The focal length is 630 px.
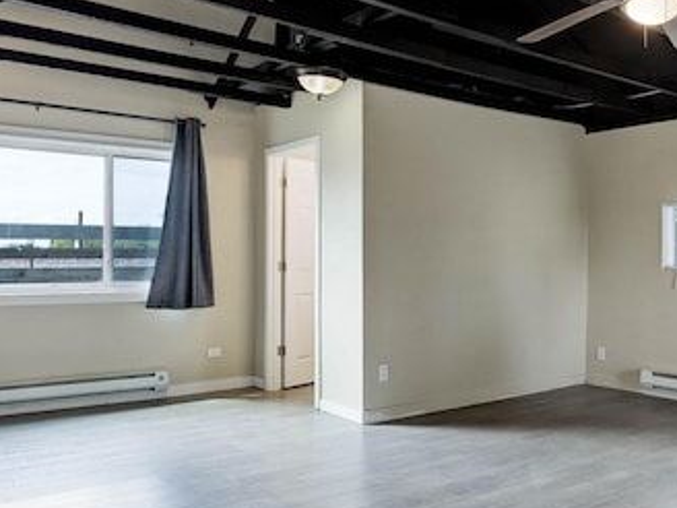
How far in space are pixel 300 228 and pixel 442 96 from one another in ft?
6.47

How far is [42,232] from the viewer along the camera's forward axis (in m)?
5.52

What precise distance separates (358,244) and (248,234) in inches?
69.0

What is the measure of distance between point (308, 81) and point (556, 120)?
9.36ft

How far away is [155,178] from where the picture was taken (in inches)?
237

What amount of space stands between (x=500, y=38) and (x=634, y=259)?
316 cm

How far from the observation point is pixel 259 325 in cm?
631

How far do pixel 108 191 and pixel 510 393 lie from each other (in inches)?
160

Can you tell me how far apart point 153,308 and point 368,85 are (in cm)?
272

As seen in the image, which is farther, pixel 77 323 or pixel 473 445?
pixel 77 323

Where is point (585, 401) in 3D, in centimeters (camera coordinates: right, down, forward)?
(224, 134, 551)

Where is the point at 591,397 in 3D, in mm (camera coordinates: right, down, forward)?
(2367, 1340, 5669)

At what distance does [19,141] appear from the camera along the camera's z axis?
212 inches

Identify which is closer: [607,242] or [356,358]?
[356,358]

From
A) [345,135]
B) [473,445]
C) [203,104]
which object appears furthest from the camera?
[203,104]

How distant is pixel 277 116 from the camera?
6115 mm

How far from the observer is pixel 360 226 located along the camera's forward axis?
4964mm

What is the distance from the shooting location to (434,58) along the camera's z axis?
4255 mm

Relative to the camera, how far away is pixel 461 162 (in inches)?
216

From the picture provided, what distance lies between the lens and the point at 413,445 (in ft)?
14.1

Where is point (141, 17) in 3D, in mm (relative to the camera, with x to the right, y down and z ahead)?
(-1152, -1395, 3943)

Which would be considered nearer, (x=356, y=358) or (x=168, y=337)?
(x=356, y=358)

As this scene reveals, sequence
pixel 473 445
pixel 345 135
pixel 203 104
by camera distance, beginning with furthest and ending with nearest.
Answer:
pixel 203 104 → pixel 345 135 → pixel 473 445
